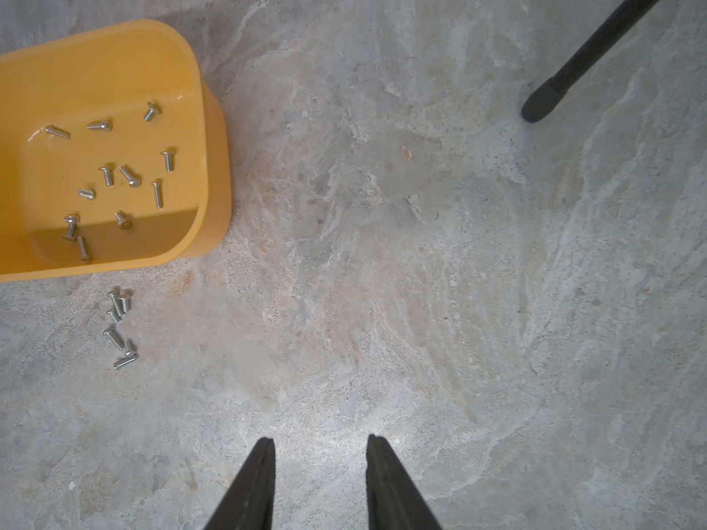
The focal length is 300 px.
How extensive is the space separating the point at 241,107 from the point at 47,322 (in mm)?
290

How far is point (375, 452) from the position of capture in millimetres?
85

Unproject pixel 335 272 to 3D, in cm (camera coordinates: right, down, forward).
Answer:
(-1.7, 0.7, 26.0)

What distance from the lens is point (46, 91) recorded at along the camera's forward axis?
24.4cm

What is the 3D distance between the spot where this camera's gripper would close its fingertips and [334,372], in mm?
169

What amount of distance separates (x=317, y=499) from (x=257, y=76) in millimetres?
358

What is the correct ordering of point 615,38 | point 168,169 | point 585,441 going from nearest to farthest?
point 615,38 → point 585,441 → point 168,169

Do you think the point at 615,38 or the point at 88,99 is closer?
the point at 615,38

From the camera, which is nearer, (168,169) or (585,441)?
(585,441)

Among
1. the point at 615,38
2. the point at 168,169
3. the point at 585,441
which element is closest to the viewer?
the point at 615,38

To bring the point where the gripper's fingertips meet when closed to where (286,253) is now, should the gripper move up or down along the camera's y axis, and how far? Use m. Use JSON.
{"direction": "up", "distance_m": 0.064}

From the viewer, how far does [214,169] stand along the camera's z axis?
8.49 inches

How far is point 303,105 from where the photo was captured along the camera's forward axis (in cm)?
26.5

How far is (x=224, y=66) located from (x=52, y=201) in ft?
0.72

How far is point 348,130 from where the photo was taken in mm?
262

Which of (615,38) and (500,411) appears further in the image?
(500,411)

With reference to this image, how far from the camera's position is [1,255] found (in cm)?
24.1

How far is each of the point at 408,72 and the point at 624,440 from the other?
1.036ft

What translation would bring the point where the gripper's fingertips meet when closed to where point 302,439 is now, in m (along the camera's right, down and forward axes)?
(-0.037, 0.091, 0.164)

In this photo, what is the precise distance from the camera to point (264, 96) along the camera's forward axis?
0.27 metres

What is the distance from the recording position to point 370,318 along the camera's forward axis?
0.843 feet

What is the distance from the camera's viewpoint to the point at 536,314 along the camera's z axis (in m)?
0.25

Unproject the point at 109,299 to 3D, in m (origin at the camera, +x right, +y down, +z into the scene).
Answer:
(-0.246, 0.032, 0.272)

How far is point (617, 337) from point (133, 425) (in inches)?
16.88

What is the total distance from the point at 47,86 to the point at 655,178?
49.5 cm

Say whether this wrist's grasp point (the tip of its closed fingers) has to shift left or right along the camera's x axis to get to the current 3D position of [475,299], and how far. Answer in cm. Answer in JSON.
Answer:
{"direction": "right", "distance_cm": 10.7}

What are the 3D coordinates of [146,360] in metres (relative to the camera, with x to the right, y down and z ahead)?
(-0.205, 0.088, 0.268)
